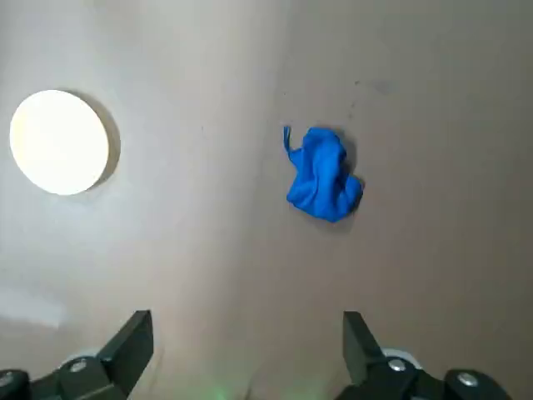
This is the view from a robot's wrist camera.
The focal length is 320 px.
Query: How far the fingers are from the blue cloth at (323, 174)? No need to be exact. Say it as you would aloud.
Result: Forty-one centimetres
